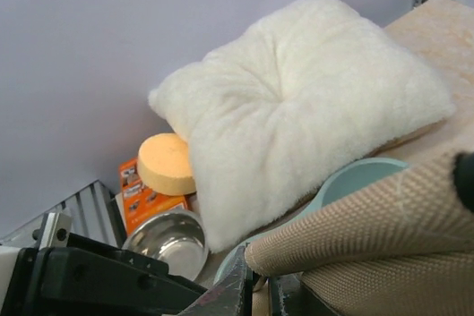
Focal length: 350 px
Could you tell me whether the fabric at (314, 89) would fit into a gap 16 centimetres wide?

no

Checking: how far is the fabric at (314, 89) from my camera right now? Write numbers in words.

forty-five centimetres

The steel bowl at (171, 236) — depth? Write numbers in words.

fifty centimetres

Estimate the real-world distance between the fabric at (314, 89) and the steel bowl at (171, 236). Write numbers in words.

twenty-eight centimetres

